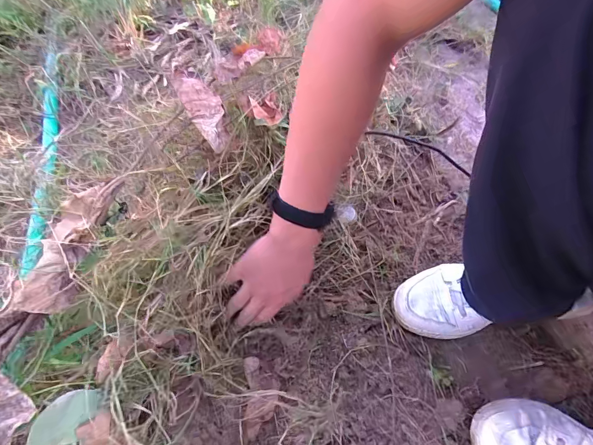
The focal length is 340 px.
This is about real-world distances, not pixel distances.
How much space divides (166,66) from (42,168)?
403 millimetres

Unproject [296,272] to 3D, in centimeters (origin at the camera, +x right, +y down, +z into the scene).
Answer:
(0.0, 6.7, 44.6)

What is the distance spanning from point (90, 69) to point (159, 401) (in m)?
0.807

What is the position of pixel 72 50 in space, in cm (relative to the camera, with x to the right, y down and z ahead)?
(-55.3, -42.4, 83.0)

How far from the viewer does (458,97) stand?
2.595 ft

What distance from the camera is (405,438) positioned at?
452mm

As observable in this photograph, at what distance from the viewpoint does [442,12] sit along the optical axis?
0.781 ft

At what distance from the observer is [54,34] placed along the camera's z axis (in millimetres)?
834

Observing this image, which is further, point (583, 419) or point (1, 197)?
point (1, 197)

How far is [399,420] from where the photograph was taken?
46.2 centimetres

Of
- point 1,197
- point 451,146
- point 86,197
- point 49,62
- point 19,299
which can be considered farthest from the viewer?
point 49,62

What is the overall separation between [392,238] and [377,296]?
0.372 ft

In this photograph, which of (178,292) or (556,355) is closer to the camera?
(178,292)

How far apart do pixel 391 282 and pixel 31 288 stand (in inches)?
18.99

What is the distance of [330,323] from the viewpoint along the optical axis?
0.523 metres

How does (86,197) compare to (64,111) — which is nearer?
(86,197)

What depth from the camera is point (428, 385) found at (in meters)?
0.482

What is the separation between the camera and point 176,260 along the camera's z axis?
1.406 feet

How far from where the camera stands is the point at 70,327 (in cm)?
39.2

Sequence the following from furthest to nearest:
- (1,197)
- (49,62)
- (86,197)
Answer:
(49,62), (1,197), (86,197)

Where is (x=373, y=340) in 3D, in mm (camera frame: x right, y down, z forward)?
(117, 178, 507)

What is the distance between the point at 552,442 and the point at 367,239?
35.2cm

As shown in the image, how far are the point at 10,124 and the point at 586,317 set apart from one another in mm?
1157
